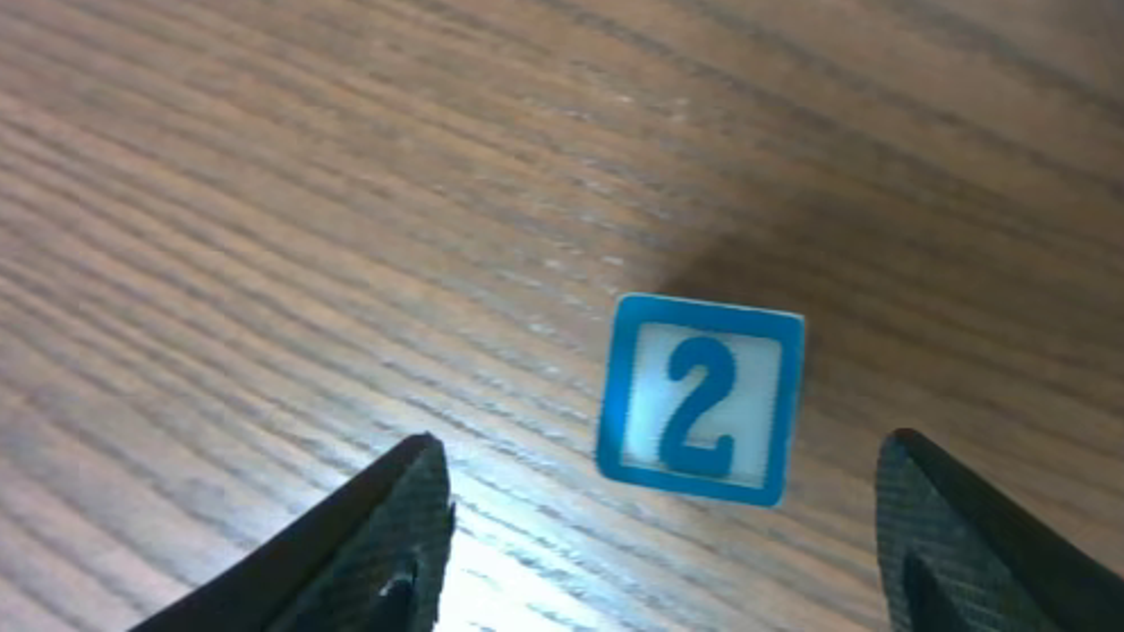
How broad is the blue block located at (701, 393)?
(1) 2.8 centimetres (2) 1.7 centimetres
1
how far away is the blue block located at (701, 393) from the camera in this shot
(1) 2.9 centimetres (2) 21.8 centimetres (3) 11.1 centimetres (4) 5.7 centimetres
3
